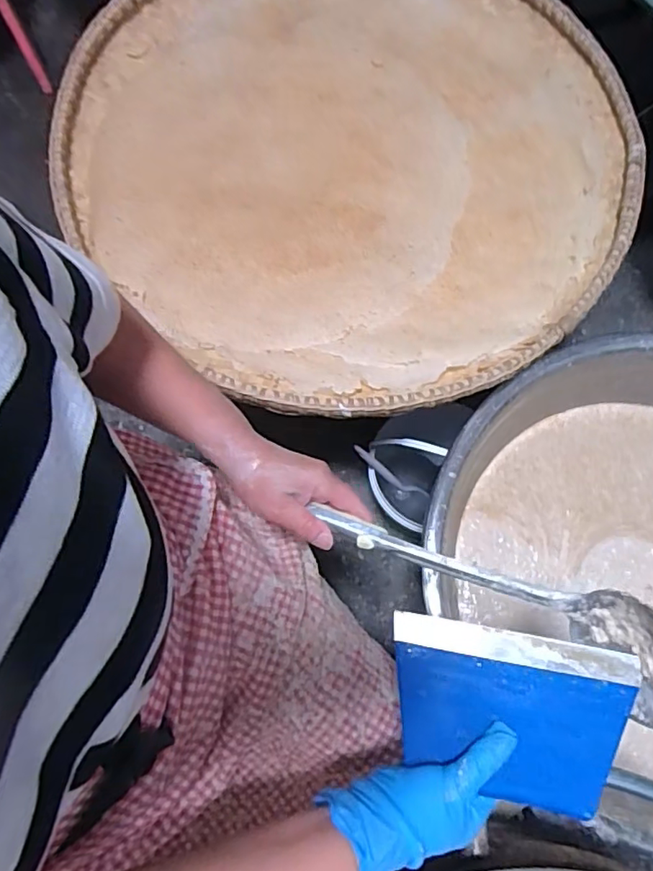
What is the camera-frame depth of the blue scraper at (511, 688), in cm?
42.6
